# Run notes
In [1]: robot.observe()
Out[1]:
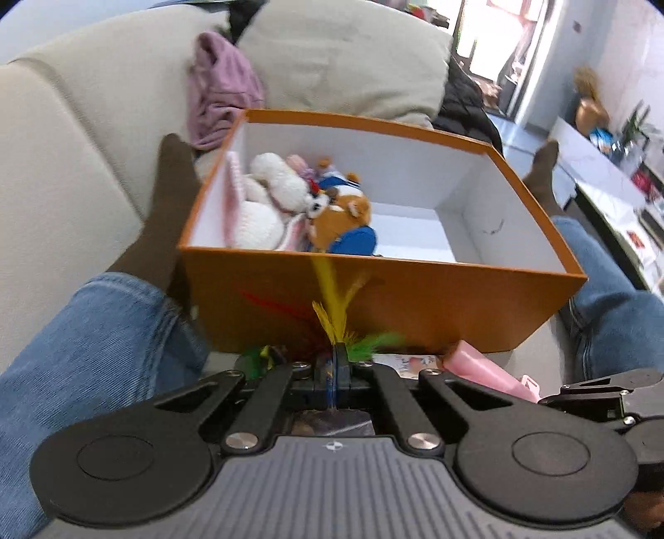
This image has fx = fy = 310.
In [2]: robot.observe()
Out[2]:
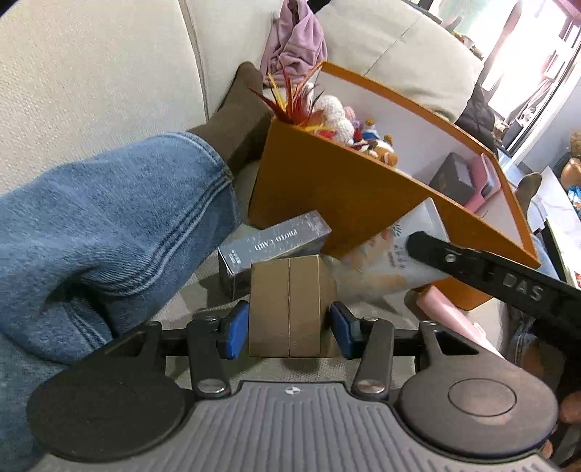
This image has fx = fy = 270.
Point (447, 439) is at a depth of 4 centimetres.
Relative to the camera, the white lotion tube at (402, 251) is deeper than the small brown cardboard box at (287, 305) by 4 centimetres.
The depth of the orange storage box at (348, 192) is 21 centimetres.
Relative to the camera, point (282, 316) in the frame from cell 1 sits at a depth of 20 centimetres.
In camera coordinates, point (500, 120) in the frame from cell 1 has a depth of 232 centimetres.
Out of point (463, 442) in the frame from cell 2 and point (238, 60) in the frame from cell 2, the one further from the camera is point (238, 60) in the frame from cell 2.
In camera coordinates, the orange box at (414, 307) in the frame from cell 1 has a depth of 20 centimetres.
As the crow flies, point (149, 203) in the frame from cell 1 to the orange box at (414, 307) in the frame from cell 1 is 35 centimetres.
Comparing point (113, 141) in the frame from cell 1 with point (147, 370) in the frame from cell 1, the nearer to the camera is point (147, 370) in the frame from cell 1.
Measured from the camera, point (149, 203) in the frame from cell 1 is 35 centimetres away.
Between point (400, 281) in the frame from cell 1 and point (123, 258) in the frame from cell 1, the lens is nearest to point (400, 281) in the frame from cell 1.
